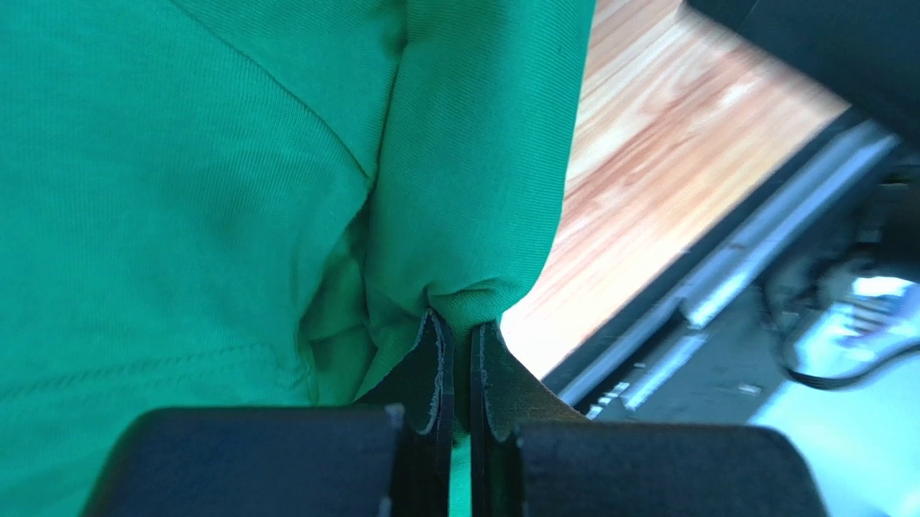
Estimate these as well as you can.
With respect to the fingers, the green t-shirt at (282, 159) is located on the left.
